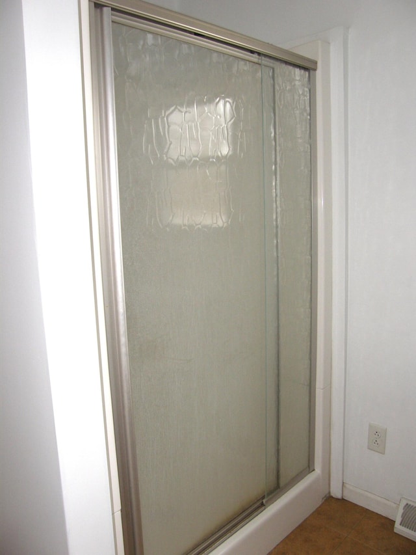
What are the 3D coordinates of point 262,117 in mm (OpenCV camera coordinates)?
(182, -537, 1396)

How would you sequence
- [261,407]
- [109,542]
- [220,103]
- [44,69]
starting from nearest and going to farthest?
[44,69] < [109,542] < [220,103] < [261,407]

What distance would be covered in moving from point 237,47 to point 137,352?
97 cm

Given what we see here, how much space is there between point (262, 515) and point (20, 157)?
1390mm

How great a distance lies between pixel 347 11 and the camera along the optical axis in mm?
1520

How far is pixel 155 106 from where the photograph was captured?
1.08 m

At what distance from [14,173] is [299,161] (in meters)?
1.01

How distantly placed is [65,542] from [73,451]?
207mm

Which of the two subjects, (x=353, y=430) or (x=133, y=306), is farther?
(x=353, y=430)

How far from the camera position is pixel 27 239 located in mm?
890

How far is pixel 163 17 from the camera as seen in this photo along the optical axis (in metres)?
1.04

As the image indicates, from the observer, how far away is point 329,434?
175 centimetres

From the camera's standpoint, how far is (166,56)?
1.10 metres

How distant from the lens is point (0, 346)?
1.14 metres

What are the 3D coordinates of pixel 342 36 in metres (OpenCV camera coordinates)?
(0.49, -0.88, 1.52)

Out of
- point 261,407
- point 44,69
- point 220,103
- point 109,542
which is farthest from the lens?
point 261,407

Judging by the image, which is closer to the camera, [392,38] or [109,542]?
[109,542]

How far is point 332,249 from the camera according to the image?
65.7 inches

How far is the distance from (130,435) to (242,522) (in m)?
0.66

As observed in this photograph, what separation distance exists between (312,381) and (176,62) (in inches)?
49.7

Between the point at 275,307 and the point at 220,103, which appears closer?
the point at 220,103

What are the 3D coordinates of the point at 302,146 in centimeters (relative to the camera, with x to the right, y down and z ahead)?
(35, -49, 155)

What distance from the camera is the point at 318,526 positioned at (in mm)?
1621
